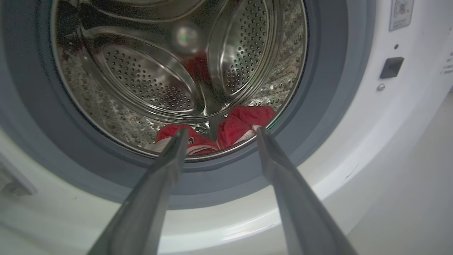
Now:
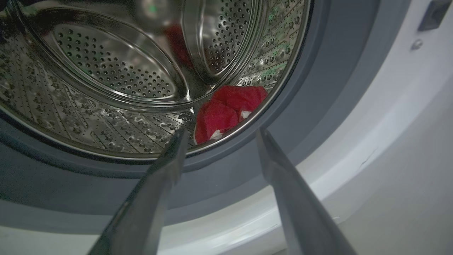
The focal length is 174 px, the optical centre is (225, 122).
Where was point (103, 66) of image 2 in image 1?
[138, 80]
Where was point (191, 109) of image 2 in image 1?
[206, 123]
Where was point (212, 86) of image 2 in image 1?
[227, 104]
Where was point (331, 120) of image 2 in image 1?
[317, 137]
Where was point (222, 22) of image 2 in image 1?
[240, 51]
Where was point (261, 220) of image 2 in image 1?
[262, 218]
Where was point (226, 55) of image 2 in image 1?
[241, 78]
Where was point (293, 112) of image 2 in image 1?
[291, 130]
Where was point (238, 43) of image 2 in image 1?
[252, 69]
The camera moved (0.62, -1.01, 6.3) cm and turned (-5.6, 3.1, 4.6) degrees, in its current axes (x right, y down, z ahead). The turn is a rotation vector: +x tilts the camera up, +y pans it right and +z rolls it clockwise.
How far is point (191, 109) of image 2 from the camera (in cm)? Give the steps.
Match in image 1: (206, 123)
Lens distortion: small
Without the rotation = (206, 123) rotated by (5.6, -3.1, -4.6) degrees = (196, 108)
Disparity in x = 196 - 191 = 5 px, too small to triangulate
Estimated depth ~ 51.2 cm
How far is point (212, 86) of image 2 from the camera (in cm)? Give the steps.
Match in image 1: (227, 104)
Lens distortion: small
Without the rotation = (227, 104) rotated by (5.6, -3.1, -4.6) degrees = (215, 87)
Disparity in x = 215 - 212 = 3 px, too small to triangulate
Estimated depth ~ 53.9 cm
